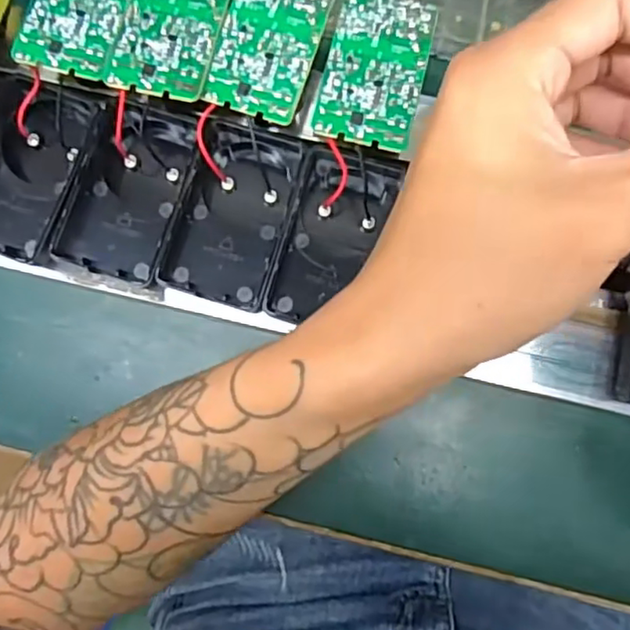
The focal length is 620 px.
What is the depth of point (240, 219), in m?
0.24
